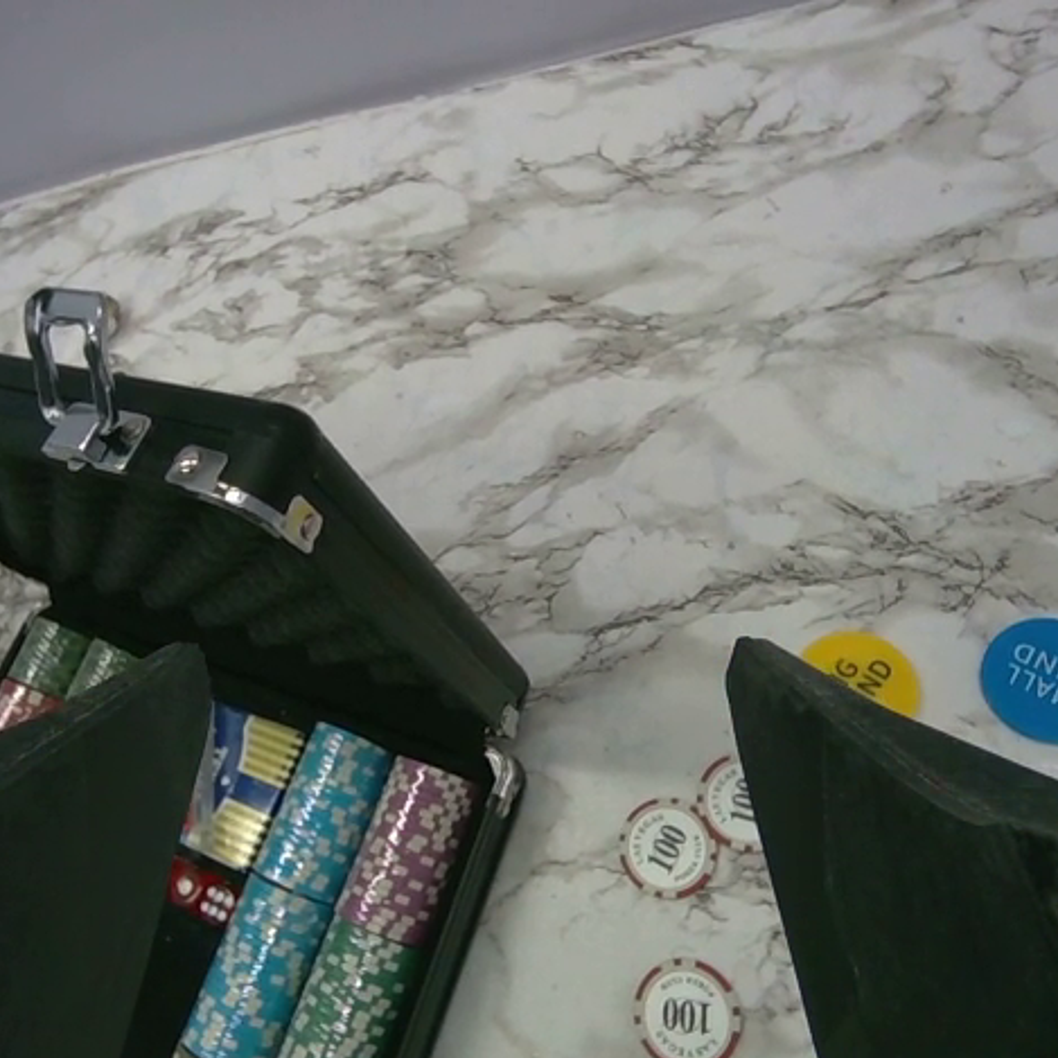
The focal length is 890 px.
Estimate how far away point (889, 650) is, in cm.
36.7
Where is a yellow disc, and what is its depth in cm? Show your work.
Location: (862, 668)
Edges: (821, 637), (921, 693)
Span in the image = √((921 - 821)² + (693 - 637)²) = 115 px
True span ≈ 4.5 cm
Depth = focal length × true span / span in the image = 890 × 4.5 / 115 = 34.8 cm
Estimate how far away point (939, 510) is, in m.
0.388
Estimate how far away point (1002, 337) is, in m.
0.412
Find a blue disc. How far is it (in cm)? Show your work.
Location: (1054, 677)
Edges: (1054, 619), (1054, 743)
Span in the image = 743 - 619 = 124 px
True span ≈ 4.9 cm
Depth = focal length × true span / span in the image = 890 × 4.9 / 124 = 35.2 cm
